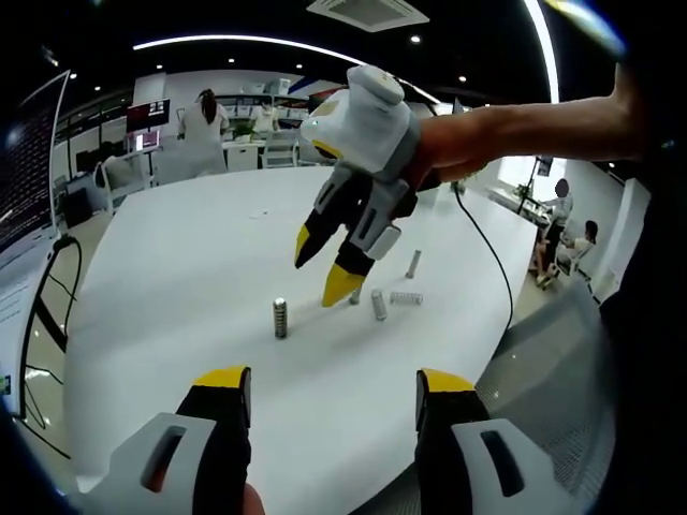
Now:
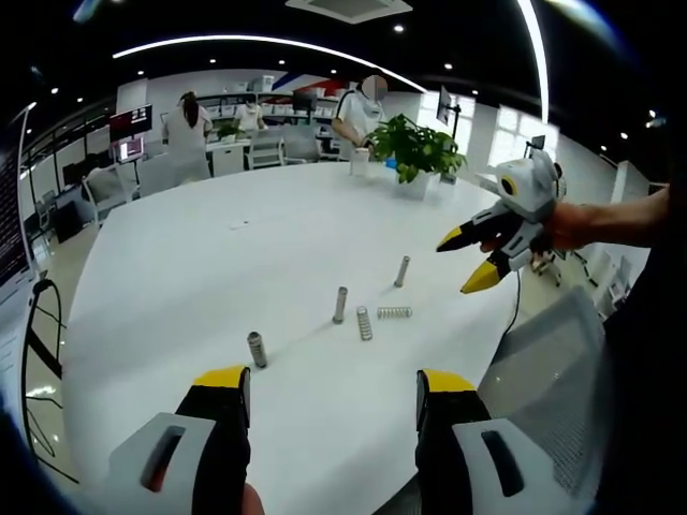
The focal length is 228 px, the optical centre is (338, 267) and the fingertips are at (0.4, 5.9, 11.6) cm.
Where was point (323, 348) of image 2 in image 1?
[338, 327]
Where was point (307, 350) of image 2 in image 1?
[324, 325]
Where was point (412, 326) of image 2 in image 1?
[423, 312]
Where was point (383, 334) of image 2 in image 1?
[396, 317]
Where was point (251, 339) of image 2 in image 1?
[277, 304]
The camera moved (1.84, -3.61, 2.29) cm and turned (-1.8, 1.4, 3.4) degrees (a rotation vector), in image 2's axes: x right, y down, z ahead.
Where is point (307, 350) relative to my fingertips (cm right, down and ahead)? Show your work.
In image 1: (324, 325)
Lens distortion: too large to triangulate
Depth by eye ≈ 27.2 cm
Right of the camera ≈ -3.8 cm
Down from the camera ≈ 10.4 cm
Offset = (right, down, depth) − fingertips = (-3.8, 10.4, 27.2) − (0.4, 5.9, 11.6) = (-4.2, 4.5, 15.6) cm
Between the fingers? no
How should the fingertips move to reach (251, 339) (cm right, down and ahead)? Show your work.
In image 1: (277, 304)
Lens distortion: too large to triangulate
Depth by eye ≈ 21.1 cm
Right of the camera ≈ -8.7 cm
Down from the camera ≈ 7.3 cm
Offset = (right, down, depth) − fingertips = (-8.7, 7.3, 21.1) − (0.4, 5.9, 11.6) = (-9.1, 1.4, 9.5) cm
Between the fingers? no
